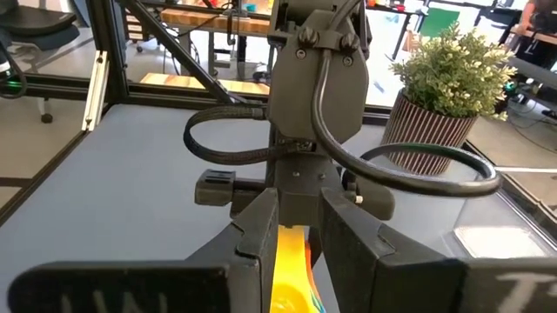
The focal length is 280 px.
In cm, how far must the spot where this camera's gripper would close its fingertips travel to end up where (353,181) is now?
10.1

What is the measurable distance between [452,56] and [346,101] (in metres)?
0.338

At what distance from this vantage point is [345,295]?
0.079 metres

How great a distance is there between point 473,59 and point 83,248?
0.545 metres

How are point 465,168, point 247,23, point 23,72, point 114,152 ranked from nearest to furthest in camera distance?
point 114,152
point 465,168
point 23,72
point 247,23

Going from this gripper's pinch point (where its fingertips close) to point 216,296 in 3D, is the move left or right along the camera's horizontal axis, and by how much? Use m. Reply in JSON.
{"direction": "left", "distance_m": 0.018}

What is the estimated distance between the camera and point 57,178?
381 mm

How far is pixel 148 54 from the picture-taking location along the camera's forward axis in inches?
106.35

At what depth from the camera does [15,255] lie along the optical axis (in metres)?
0.287

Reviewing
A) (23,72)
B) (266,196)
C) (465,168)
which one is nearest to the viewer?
(266,196)

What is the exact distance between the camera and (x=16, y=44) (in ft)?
5.189

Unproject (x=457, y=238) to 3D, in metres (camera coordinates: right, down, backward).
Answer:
(0.237, 0.107, -0.374)

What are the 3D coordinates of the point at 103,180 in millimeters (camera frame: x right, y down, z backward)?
(-236, 31, -389)

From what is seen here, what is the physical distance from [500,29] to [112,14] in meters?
3.881

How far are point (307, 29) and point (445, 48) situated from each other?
356 millimetres

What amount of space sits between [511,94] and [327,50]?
11.270ft

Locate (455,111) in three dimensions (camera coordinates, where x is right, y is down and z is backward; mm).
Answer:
(263, -67, -419)

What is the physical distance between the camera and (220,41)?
2436 mm

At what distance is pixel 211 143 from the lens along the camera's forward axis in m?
0.491

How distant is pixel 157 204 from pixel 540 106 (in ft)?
13.058

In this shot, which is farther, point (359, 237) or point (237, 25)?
point (237, 25)

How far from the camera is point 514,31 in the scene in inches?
105.11

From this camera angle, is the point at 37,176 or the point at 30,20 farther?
the point at 30,20

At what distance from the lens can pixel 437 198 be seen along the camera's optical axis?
44.3 cm

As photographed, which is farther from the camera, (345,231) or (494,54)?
(494,54)

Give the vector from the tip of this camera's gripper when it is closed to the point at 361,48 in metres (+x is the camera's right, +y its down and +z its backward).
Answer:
(0.039, -0.082, -0.057)

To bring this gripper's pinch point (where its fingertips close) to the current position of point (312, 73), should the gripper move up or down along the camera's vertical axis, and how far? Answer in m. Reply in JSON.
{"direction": "up", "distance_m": 0.065}
